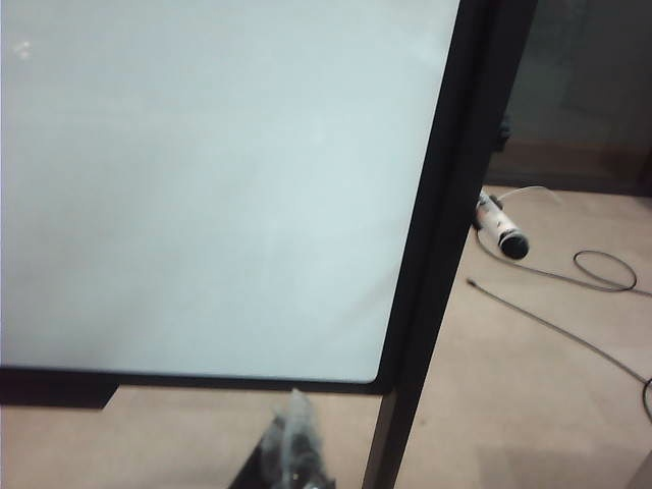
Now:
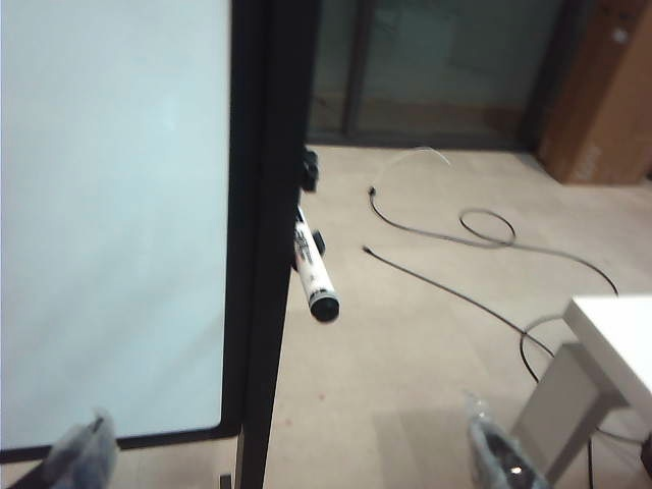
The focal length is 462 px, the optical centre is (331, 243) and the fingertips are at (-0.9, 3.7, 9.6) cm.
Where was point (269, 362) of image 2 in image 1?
[432, 317]
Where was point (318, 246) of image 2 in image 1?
[497, 205]
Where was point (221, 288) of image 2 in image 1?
[401, 240]
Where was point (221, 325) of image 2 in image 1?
[394, 276]
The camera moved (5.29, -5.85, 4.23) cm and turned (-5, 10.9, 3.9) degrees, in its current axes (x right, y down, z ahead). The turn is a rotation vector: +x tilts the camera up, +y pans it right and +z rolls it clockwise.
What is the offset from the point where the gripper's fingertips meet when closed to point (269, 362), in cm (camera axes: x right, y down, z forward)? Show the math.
Match in image 1: (432, 317)
Lens distortion: small
Corrected for the turn = (432, 317) rotated by (5, -10.9, -3.9) degrees = (345, 271)
Parallax in y = 271 - 362 = -91 px
Pixels from centre = 271 - 243 = 28 px
Depth = (focal length × move down - pixels from centre × move ahead) / parallax = (462 × (-5.85) - 28 × 4.23) / (-91) = (-2702.7 - 118.44) / (-91) = -2821.14 / (-91) = 31.0 cm
Right of the camera = (x - centre x) × depth / focal length = (269 - 331) × 31.0 / 462 = -4.2 cm
Down from the camera = (y - centre y) × depth / focal length = (362 - 243) × 31.0 / 462 = 8.0 cm
From the fingertips = (right, down, depth) - fingertips = (-4.2, 8.0, 31.0) - (-0.9, 3.7, 9.6) = (-3.3, 4.3, 21.4) cm
If I closed now, would that point be between the fingertips? no
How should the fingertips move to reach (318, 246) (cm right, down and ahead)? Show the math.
Match in image 1: (497, 205)
Lens distortion: small
Corrected for the turn = (497, 205) rotated by (5, -10.9, -3.9) degrees = (400, 159)
Parallax in y = 159 - 246 = -87 px
Pixels from centre = 159 - 243 = -84 px
Depth = (focal length × move down - pixels from centre × move ahead) / parallax = (462 × (-5.85) - (-84) × 4.23) / (-87) = (-2702.7 - (-355.32)) / (-87) = -2347.38 / (-87) = 27.0 cm
Right of the camera = (x - centre x) × depth / focal length = (318 - 331) × 27.0 / 462 = -0.8 cm
Down from the camera = (y - centre y) × depth / focal length = (246 - 243) × 27.0 / 462 = 0.2 cm
From the fingertips = (right, down, depth) - fingertips = (-0.8, 0.2, 27.0) - (-0.9, 3.7, 9.6) = (0.1, -3.5, 17.4) cm
If I closed now, would that point be between the fingertips? no
